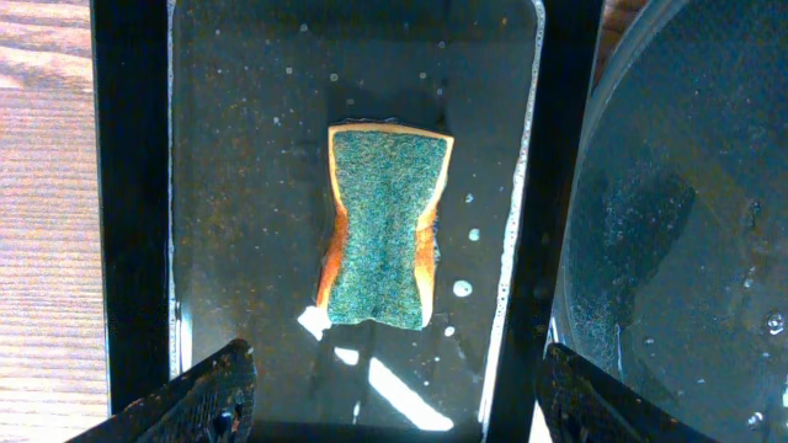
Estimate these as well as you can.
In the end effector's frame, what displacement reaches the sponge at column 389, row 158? 0.2 cm to the left / 2.3 cm up / 9.0 cm forward
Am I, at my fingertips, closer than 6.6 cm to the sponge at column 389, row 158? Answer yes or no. no
